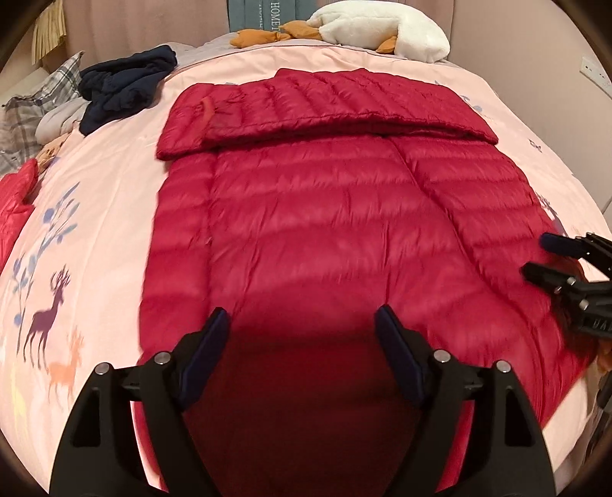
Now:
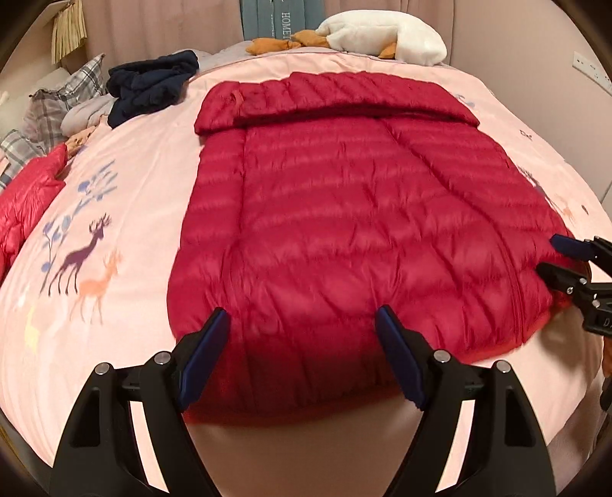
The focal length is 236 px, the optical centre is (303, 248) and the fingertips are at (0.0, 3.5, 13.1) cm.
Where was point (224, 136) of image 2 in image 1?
[189, 164]
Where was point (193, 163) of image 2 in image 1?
[152, 202]
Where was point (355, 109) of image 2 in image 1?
[360, 125]
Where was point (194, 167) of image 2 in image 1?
[154, 207]
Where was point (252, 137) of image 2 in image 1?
[222, 169]
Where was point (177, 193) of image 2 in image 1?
[134, 246]
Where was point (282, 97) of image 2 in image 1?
[263, 110]
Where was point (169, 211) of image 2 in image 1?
[125, 278]
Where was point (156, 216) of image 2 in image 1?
[112, 283]
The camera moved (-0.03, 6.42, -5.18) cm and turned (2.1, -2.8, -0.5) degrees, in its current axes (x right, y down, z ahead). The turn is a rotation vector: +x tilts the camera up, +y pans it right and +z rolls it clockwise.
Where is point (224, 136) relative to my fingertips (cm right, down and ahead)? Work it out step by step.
Match in image 1: (189, 164)
Lens distortion: too large to triangulate
Depth by eye: about 24.8 cm
Right of the camera: about -9.5 cm
Down from the camera: about -13.3 cm
Offset = (right, down, depth) - fingertips = (-9.5, -13.3, 24.8) - (0.0, 3.5, 13.1) = (-9.5, -16.8, 11.7) cm
Between the fingers? no
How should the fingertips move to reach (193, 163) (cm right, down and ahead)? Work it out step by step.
Match in image 1: (152, 202)
Lens distortion: too large to triangulate
Depth by eye: about 25.3 cm
Right of the camera: about -13.5 cm
Down from the camera: about -10.3 cm
Offset = (right, down, depth) - fingertips = (-13.5, -10.3, 25.3) - (0.0, 3.5, 13.1) = (-13.5, -13.8, 12.2) cm
Between the fingers? no
